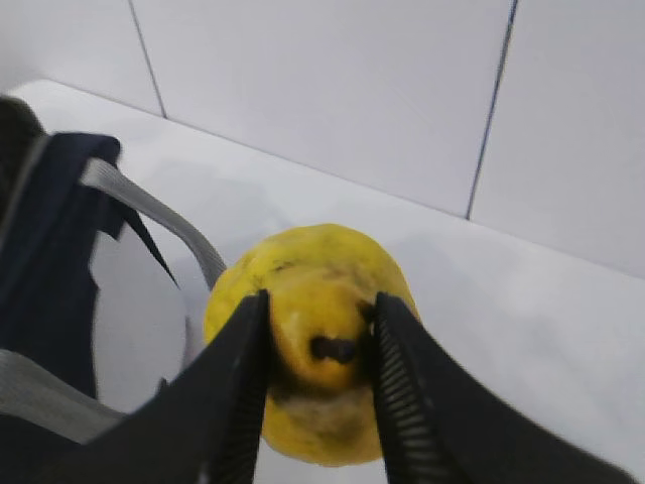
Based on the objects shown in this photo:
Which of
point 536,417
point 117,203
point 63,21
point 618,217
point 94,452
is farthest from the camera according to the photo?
point 63,21

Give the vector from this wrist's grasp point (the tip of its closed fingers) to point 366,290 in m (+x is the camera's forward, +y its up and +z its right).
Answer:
(0.008, 0.008, 0.012)

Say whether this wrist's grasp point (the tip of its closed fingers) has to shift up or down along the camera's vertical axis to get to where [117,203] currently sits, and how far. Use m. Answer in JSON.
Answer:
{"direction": "up", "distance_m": 0.036}

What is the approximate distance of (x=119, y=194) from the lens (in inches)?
9.36

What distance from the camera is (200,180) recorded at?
1.847 ft

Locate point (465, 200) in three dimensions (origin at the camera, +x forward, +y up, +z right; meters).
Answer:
(0.498, 0.023, 0.141)

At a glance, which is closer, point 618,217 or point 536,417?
point 536,417

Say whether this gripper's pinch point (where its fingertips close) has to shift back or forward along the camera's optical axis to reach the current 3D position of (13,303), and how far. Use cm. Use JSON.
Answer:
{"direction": "forward", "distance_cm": 5.9}

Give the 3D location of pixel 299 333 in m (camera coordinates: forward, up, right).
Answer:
(0.107, -0.024, -0.005)

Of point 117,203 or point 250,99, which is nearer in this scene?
point 117,203

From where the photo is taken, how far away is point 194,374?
0.270 feet

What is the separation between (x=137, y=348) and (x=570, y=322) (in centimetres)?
33.3

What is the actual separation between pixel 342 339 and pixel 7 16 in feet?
2.627

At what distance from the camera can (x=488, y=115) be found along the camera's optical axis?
0.430 m

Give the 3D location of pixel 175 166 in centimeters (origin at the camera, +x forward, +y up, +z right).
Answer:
(58.3, 6.6, -17.6)

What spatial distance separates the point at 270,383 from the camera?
0.379ft

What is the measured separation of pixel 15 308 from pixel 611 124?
1.296 feet

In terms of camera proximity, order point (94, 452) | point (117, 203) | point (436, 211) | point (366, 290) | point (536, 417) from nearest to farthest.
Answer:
point (94, 452) < point (366, 290) < point (117, 203) < point (536, 417) < point (436, 211)

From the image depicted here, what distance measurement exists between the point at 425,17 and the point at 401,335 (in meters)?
0.367

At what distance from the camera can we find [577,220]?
0.445 meters

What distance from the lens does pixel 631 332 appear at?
1.307 feet

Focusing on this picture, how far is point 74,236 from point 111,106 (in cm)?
53.6

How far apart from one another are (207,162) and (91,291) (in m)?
0.377

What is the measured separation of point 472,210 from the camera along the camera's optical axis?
1.641ft

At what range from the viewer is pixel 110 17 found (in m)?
0.589

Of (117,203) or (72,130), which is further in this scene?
(72,130)

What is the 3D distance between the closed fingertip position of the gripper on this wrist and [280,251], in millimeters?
32
